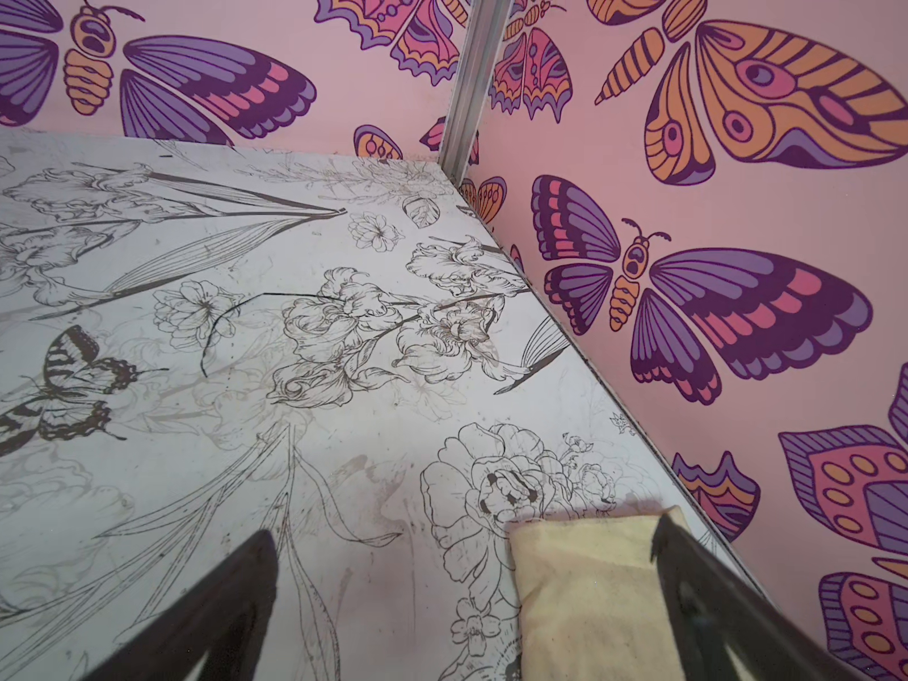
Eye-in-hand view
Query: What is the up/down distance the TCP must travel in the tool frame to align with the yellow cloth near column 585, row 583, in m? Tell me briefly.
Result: Approximately 0.125 m down.
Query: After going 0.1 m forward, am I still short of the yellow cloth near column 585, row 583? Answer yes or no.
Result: no
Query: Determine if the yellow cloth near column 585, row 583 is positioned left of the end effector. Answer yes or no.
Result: no
